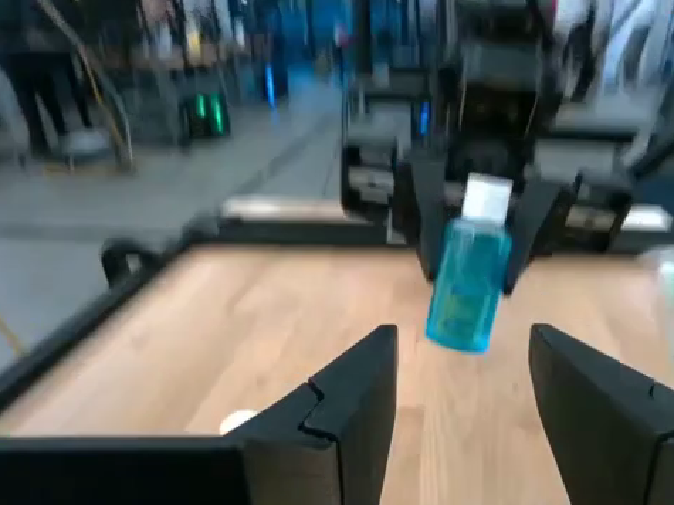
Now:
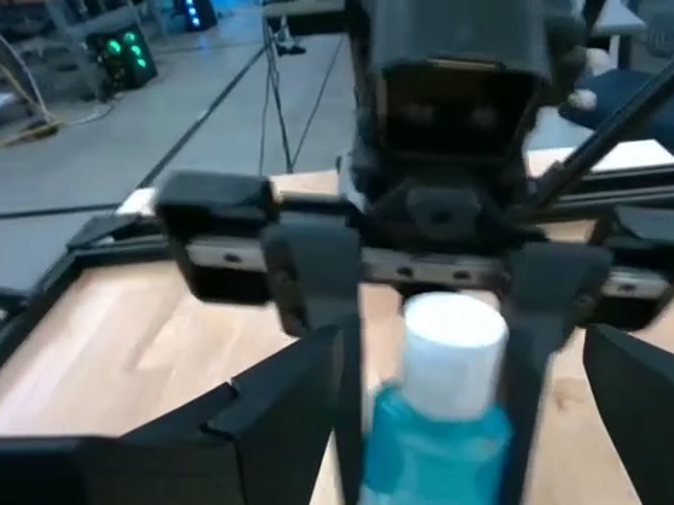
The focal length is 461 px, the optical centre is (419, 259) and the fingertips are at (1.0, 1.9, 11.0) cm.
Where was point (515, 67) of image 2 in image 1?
[529, 88]
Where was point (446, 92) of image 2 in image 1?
[496, 104]
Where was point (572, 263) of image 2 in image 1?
[550, 187]
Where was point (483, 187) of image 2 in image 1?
[511, 151]
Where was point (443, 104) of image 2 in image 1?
[494, 111]
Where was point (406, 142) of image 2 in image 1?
[472, 125]
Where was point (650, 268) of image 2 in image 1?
[603, 209]
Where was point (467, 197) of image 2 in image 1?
[502, 152]
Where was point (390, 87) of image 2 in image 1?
[467, 97]
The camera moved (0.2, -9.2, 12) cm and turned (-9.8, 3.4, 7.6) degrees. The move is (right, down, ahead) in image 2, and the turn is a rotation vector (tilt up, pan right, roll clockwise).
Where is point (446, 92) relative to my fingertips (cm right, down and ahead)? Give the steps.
Match in image 1: (496, 104)
Lens distortion: small
Corrected for the turn = (496, 104) rotated by (9.8, -3.4, -7.6) degrees = (445, 4)
Disparity in y = 4 − 92 = -88 px
Pixels from centre = 4 − 259 = -255 px
Depth = (focal length × move down − pixels from centre × move ahead) ÷ disparity = (461 × (-9.2) − (-255) × 12) ÷ (-88) = (-4241.2 − (-3060)) ÷ (-88) = -1181.2 ÷ (-88) = 13.4 cm
Right of the camera = (x − centre x) × depth ÷ focal length = (446 − 419) × 13.4 ÷ 461 = 0.8 cm
Down from the camera = (y − centre y) × depth ÷ focal length = (92 − 259) × 13.4 ÷ 461 = -4.9 cm
Offset = (right, down, depth) − fingertips = (0.8, -4.9, 13.4) − (1.0, 1.9, 11.0) = (-0.2, -6.8, 2.4) cm
Between the fingers? no
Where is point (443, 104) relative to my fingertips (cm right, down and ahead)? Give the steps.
Match in image 1: (494, 111)
Lens distortion: small
Corrected for the turn = (494, 111) rotated by (9.8, -3.4, -7.6) degrees = (444, 12)
Disparity in y = 12 − 104 = -92 px
Pixels from centre = 12 − 259 = -247 px
Depth = (focal length × move down − pixels from centre × move ahead) ÷ disparity = (461 × (-9.2) − (-247) × 12) ÷ (-92) = (-4241.2 − (-2964)) ÷ (-92) = -1277.2 ÷ (-92) = 13.9 cm
Right of the camera = (x − centre x) × depth ÷ focal length = (443 − 419) × 13.9 ÷ 461 = 0.7 cm
Down from the camera = (y − centre y) × depth ÷ focal length = (104 − 259) × 13.9 ÷ 461 = -4.7 cm
Offset = (right, down, depth) − fingertips = (0.7, -4.7, 13.9) − (1.0, 1.9, 11.0) = (-0.3, -6.6, 2.9) cm
Between the fingers? no
